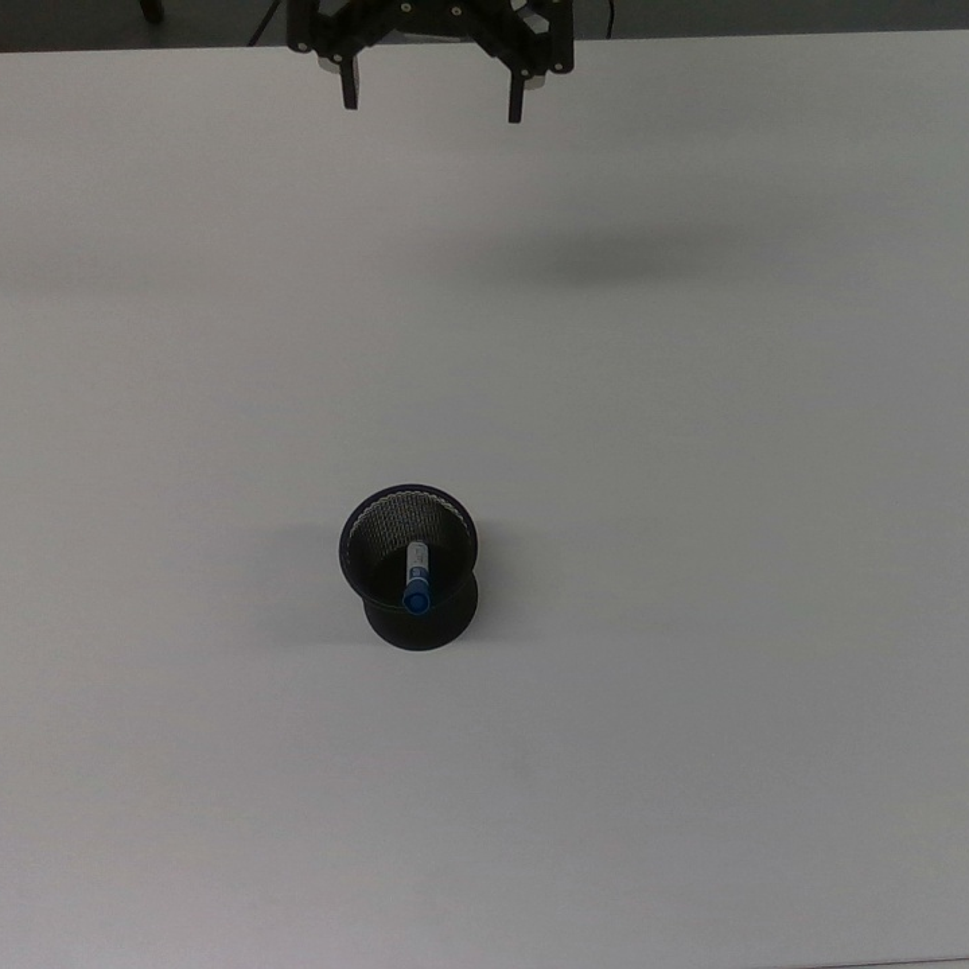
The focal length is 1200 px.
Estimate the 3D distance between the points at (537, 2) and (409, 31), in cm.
6.9
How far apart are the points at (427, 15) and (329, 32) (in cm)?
5.9
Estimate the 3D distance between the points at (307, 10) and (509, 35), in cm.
10.5
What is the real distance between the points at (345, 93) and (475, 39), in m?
0.091
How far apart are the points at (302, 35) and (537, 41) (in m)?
0.125
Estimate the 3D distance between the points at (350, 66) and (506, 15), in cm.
9.1
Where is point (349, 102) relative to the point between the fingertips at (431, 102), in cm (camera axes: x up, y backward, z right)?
-0.4, 1.4, -4.5
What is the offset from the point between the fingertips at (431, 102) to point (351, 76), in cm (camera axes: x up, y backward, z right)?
0.6, 2.9, -4.0
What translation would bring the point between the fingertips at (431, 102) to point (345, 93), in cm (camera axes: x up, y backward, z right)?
-0.1, 2.1, -4.6
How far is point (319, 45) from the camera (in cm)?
64.4
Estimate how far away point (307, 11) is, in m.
0.615
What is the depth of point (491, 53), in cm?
63.4
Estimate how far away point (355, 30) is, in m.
0.621
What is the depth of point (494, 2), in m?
0.610
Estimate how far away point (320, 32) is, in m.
0.638
